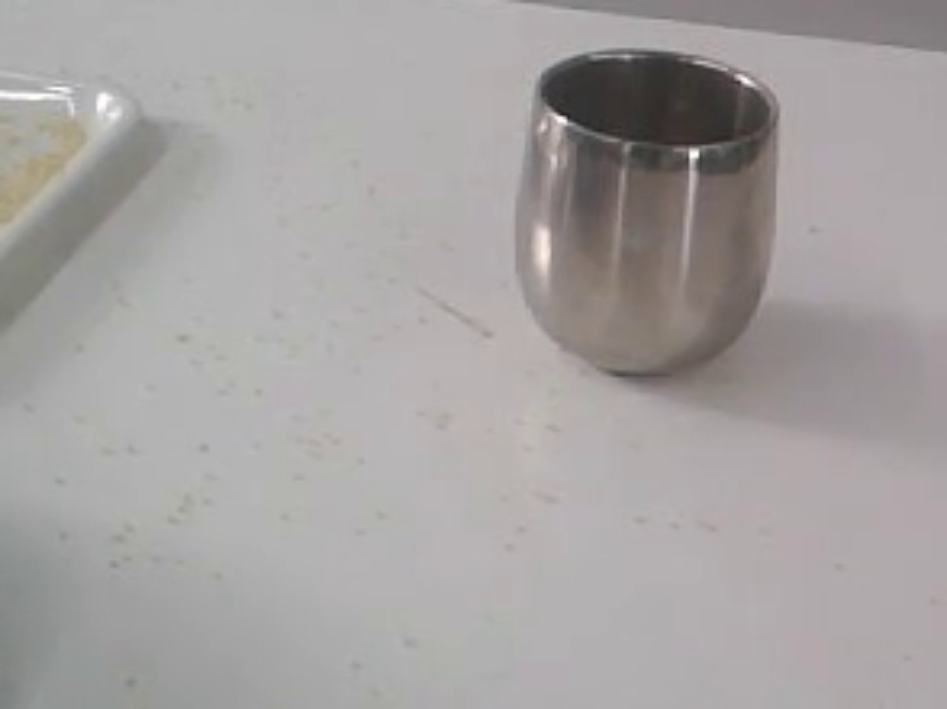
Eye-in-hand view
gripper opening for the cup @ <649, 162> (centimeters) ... 7.1
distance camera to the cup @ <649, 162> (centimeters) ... 41.6
